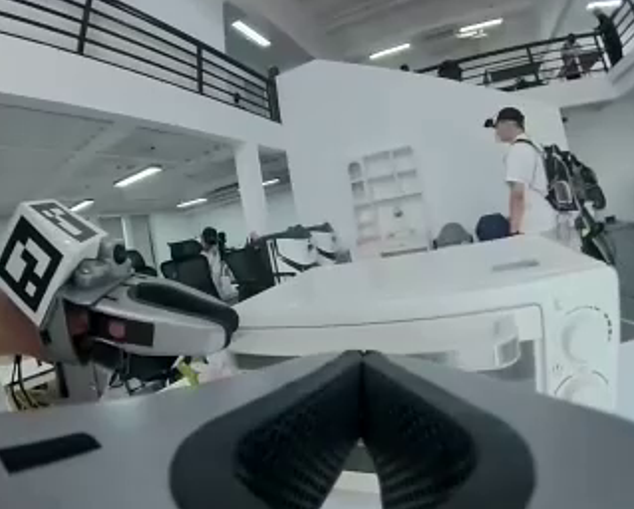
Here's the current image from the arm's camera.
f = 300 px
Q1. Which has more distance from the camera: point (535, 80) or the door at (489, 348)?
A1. point (535, 80)

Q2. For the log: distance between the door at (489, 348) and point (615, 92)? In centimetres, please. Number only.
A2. 618

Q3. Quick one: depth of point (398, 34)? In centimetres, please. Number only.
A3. 647

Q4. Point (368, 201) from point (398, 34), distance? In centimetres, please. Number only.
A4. 583

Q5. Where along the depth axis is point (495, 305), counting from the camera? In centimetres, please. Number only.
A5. 23

